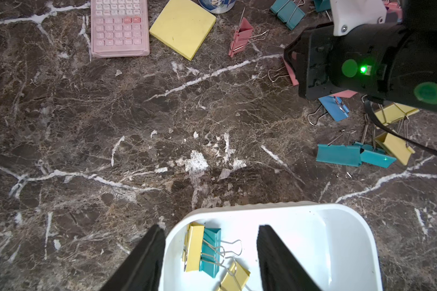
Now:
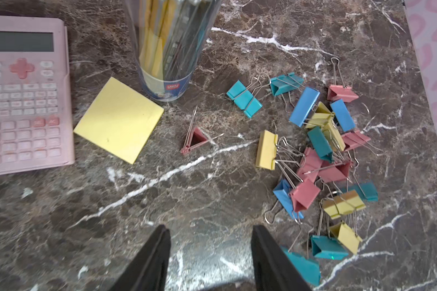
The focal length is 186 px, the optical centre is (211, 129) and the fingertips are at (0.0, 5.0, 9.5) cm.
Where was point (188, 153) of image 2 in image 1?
[235, 57]
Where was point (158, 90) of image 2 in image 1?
out of view
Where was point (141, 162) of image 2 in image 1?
[197, 59]
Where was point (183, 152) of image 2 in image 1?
[230, 55]
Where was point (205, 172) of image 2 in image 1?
[250, 73]
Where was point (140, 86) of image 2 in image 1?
[197, 1]
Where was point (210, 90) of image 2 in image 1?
[255, 6]
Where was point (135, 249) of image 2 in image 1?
[191, 125]
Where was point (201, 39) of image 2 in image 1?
out of view
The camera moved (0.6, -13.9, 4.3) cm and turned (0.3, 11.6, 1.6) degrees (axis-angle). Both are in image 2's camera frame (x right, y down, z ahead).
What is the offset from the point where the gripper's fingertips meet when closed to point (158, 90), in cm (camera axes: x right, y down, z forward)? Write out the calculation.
Match in image 1: out of view, so can't triangulate
Depth by eye ≈ 21.8 cm
Right of the camera ≈ -6.2 cm
Down from the camera ≈ -4.3 cm
Offset = (right, down, depth) - fingertips = (-6.2, -4.3, 21.8) - (0.0, 5.0, 9.5) = (-6.2, -9.3, 12.3) cm
If I closed now, would that point be between the fingertips? no
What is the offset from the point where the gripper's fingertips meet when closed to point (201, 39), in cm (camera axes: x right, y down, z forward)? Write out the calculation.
Match in image 1: out of view, so can't triangulate
Depth by eye ≈ 14.0 cm
Right of the camera ≈ -0.8 cm
Down from the camera ≈ -6.4 cm
Offset = (right, down, depth) - fingertips = (-0.8, -6.4, 14.0) - (0.0, 5.0, 9.5) = (-0.8, -11.4, 4.5) cm
If I closed now, would that point be between the fingertips? no
